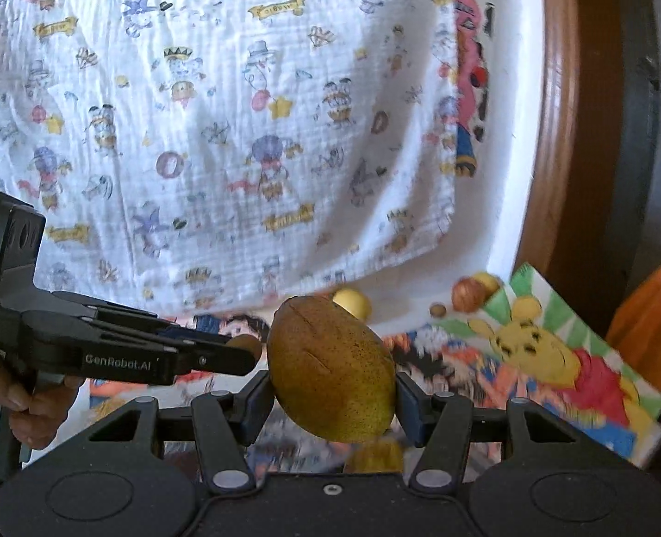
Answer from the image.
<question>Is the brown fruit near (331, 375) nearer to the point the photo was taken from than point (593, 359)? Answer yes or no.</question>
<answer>Yes.</answer>
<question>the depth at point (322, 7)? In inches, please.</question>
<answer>14.2 inches.</answer>
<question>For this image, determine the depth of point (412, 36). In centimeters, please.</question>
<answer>42.7 centimeters.</answer>
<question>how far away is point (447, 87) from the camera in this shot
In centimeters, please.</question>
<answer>46.9 centimeters.</answer>
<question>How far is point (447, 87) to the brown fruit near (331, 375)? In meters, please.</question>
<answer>0.511 meters.</answer>
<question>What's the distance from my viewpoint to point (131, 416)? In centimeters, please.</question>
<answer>7.5 centimeters.</answer>
